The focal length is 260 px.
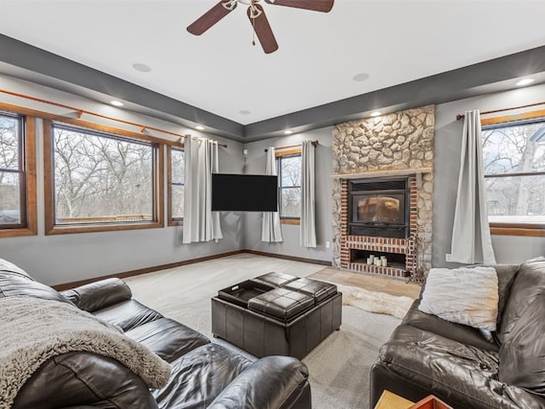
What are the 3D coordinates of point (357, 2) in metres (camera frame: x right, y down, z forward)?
(0.74, -1.74, 2.19)

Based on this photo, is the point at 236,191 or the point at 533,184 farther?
the point at 236,191

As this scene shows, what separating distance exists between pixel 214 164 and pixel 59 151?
2.39 metres

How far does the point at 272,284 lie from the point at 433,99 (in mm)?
3402

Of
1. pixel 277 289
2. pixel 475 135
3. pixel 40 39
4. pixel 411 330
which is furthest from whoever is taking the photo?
pixel 475 135

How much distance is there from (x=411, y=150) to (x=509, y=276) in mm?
2674

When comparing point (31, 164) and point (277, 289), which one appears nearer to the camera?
point (277, 289)

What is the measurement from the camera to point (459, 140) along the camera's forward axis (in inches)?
143

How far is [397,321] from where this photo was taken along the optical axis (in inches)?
103

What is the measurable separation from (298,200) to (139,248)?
121 inches

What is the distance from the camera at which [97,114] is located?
3754mm

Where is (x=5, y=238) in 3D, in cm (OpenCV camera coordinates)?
(-313, 39, 309)

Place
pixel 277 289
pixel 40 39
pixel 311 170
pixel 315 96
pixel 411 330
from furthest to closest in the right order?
1. pixel 311 170
2. pixel 315 96
3. pixel 40 39
4. pixel 277 289
5. pixel 411 330

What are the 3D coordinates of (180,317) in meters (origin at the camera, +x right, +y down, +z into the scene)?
(-0.98, 1.20, 2.77)

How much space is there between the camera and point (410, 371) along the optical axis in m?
1.12

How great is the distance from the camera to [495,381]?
100cm

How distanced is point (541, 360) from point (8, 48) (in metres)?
4.79

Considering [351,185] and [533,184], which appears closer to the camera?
[533,184]

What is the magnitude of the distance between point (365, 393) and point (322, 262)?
10.8ft

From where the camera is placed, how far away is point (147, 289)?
358cm

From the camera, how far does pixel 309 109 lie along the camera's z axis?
15.3ft

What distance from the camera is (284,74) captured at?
3.44m

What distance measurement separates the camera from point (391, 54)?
9.65 ft
